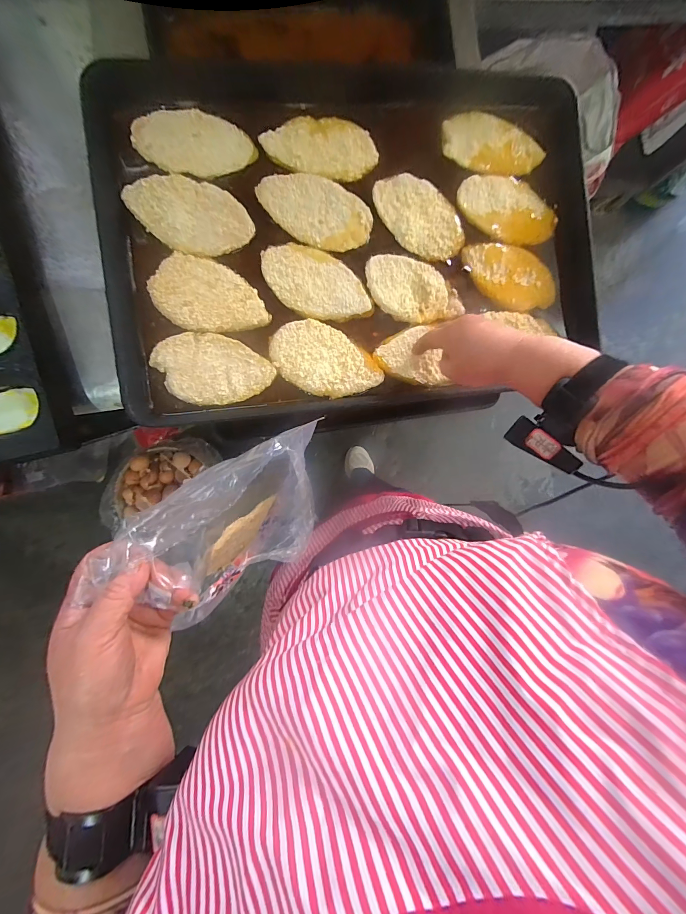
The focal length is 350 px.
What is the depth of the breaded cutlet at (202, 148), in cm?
42.3
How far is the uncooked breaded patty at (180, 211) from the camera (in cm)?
42.2
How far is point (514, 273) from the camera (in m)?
0.473
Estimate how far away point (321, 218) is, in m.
0.440
